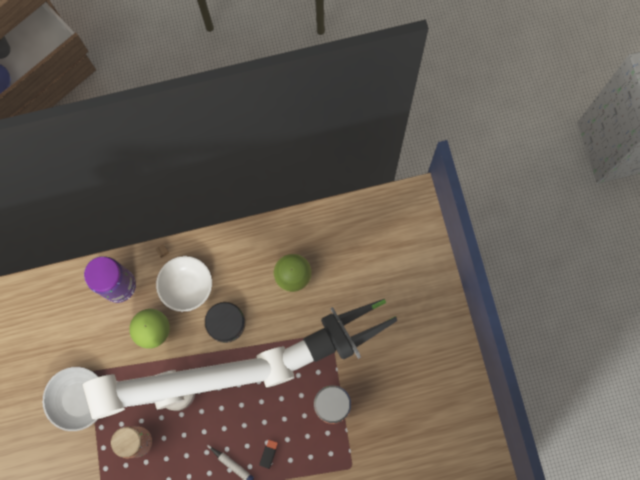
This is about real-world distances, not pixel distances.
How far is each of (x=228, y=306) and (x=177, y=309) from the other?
108mm

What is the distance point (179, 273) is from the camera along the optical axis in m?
1.964

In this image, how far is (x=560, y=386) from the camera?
2822 millimetres

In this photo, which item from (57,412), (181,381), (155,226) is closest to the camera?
(181,381)

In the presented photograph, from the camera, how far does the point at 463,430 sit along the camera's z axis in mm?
1887

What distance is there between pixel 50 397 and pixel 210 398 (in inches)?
13.14

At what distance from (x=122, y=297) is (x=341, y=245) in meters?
0.481

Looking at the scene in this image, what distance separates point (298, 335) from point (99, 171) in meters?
0.602

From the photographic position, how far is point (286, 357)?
1710 millimetres

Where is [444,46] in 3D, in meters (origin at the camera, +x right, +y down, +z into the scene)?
(0.422, -0.656, 3.070)

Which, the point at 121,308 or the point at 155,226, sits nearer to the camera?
the point at 121,308

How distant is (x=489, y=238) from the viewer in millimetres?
2926

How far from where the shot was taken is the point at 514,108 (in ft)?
9.903

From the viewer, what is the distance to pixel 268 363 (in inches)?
66.93

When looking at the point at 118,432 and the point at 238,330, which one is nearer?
the point at 118,432

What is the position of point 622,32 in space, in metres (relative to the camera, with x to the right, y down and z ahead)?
(1.026, -0.704, 3.069)

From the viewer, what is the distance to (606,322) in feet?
9.390
